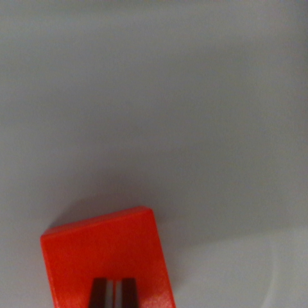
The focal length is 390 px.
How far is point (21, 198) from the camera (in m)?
0.165
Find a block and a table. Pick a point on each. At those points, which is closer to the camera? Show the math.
Block: pixel (106, 260), depth ~ 14.6 cm
Table: pixel (113, 96), depth ~ 17.0 cm
Compare the depths: 14.6 < 17.0
Closer: block
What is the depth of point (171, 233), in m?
0.170
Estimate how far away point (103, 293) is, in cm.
13.1
